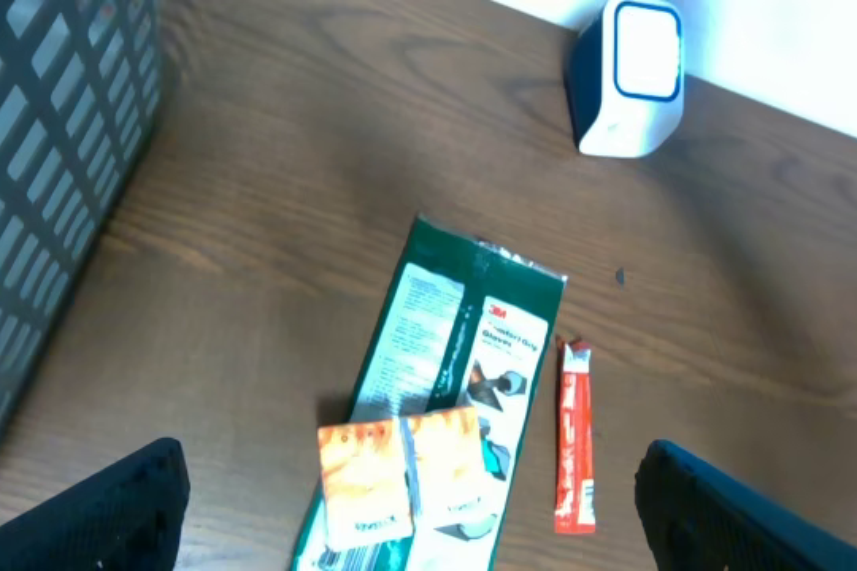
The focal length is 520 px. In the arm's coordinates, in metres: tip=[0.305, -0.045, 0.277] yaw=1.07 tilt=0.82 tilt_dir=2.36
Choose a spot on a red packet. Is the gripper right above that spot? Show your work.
Red packet: pixel (575, 473)
Where the gripper would land: (288, 459)
Gap right in the picture: about 0.217 m
Gap up in the picture: about -0.008 m
Picture right, in the arm's axes = (cos(yaw), sin(yaw)) = (cos(1.07), sin(1.07)) = (0.480, 0.877)
Picture up, in the arm's axes = (-sin(yaw), cos(yaw)) = (-0.877, 0.480)
Move = gap right * picture right + gap up * picture up = 0.217 * (0.480, 0.877) + (-0.008) * (-0.877, 0.480) = (0.111, 0.186) m
New position = tip + move = (0.305, -0.045) + (0.111, 0.186) = (0.416, 0.141) m
Distance to move = sqrt(0.111^2 + 0.186^2) = 0.217 m
Lined up (within 0.02 m)? 0.217 >= 0.02, so no
